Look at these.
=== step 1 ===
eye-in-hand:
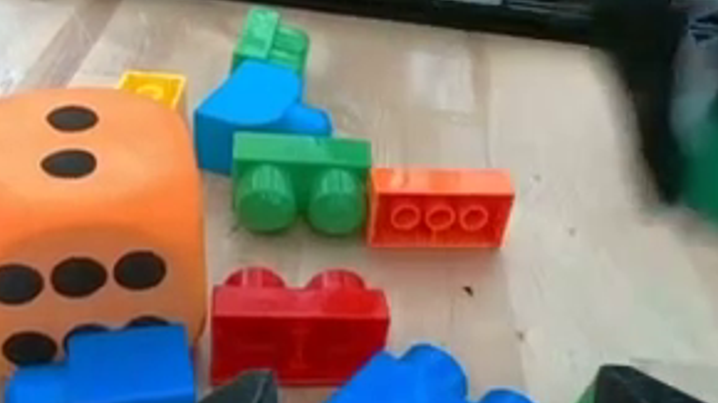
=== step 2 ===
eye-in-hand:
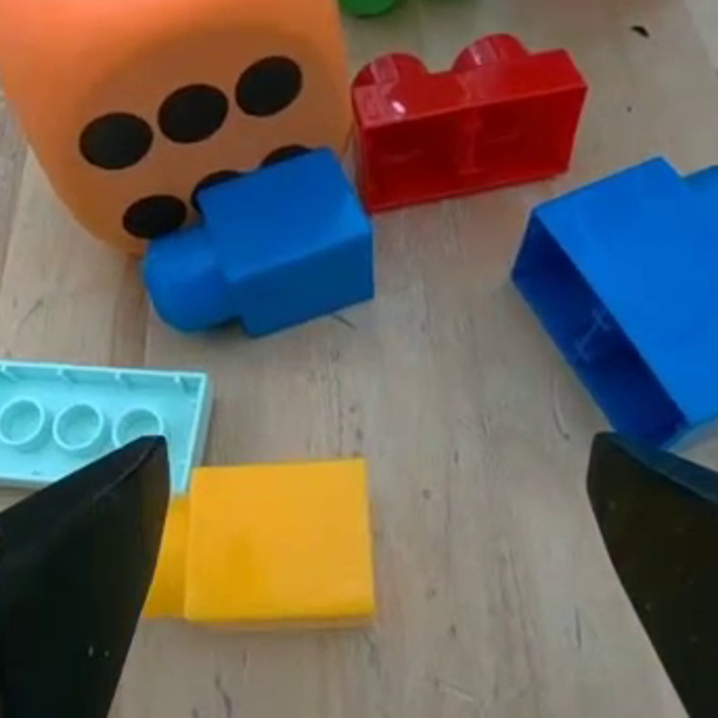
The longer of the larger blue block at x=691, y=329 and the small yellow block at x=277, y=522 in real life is the larger blue block.
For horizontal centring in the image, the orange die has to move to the right.
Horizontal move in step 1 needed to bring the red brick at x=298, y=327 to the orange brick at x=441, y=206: right.
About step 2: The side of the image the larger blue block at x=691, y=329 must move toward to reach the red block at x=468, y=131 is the left.
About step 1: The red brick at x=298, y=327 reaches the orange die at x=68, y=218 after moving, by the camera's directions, 6.6 centimeters to the left, 3.6 centimeters up and 4.5 centimeters back.
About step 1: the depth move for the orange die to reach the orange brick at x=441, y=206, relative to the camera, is farther
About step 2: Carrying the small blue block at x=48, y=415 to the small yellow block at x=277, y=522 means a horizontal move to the right in the frame.
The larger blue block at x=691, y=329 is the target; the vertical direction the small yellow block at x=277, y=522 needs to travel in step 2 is up.
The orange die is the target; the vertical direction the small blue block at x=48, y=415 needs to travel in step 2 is up.
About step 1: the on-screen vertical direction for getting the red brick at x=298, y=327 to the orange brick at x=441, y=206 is up
